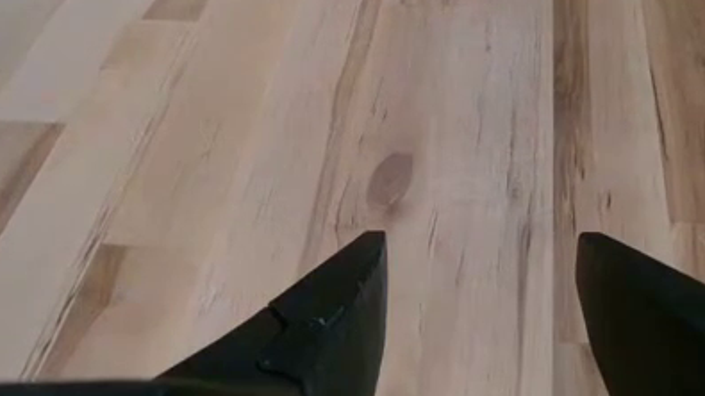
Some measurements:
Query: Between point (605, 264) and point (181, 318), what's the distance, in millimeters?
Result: Around 175 mm, point to point.
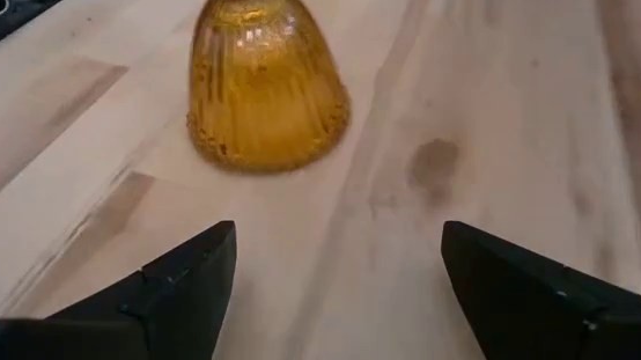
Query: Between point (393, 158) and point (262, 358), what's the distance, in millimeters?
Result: Around 86 mm, point to point.
